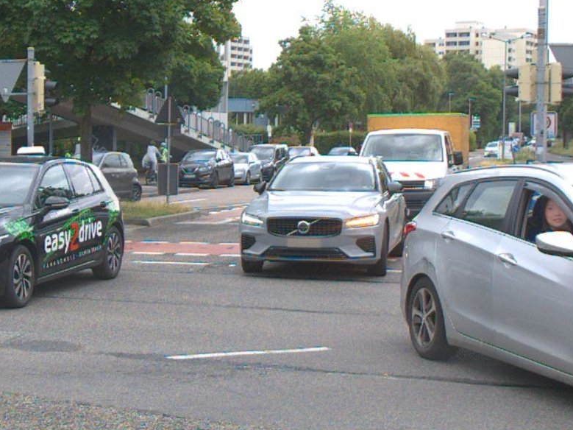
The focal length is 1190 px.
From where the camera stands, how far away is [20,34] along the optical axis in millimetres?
23871

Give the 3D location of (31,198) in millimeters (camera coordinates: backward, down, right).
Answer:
(-12615, -163, -2741)

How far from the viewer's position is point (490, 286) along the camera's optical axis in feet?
27.7

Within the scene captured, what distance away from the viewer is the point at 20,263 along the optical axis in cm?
1150

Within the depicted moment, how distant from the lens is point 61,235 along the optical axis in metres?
12.5

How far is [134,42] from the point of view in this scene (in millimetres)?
24185

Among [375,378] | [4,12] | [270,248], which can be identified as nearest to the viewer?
[375,378]

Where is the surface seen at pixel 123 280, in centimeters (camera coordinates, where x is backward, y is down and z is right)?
(-1414, 75, -195)

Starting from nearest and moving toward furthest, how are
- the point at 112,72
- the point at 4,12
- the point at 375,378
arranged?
the point at 375,378 < the point at 4,12 < the point at 112,72

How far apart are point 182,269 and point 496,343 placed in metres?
7.61

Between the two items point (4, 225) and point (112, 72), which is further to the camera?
point (112, 72)

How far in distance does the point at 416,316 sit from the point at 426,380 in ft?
4.00

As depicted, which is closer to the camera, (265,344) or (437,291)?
(437,291)

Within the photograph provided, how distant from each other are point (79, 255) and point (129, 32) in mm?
12075

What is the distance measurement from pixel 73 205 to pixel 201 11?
1425 cm

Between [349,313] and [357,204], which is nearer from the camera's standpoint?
[349,313]

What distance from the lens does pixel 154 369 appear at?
8566 mm

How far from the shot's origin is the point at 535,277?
796 centimetres

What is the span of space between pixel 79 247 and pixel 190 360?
428 centimetres

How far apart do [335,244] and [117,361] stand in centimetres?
592

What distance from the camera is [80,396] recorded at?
296 inches

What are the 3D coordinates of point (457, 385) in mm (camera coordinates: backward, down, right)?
(-8350, 1098, 1153)

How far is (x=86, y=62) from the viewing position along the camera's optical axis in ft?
83.6
